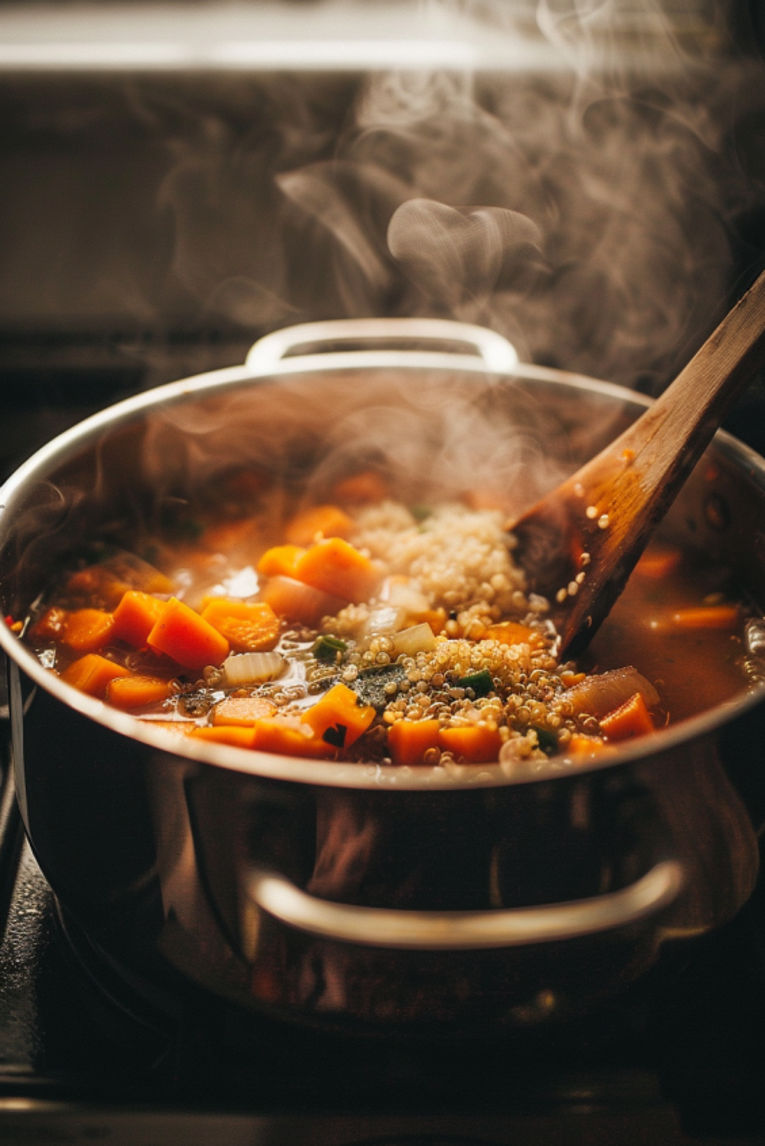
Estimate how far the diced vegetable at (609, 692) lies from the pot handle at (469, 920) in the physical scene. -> 5 inches.
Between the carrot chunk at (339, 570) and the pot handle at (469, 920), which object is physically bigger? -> The pot handle.
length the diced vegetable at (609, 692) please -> 1 inch.
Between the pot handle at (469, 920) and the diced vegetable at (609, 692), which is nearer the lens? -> The pot handle.
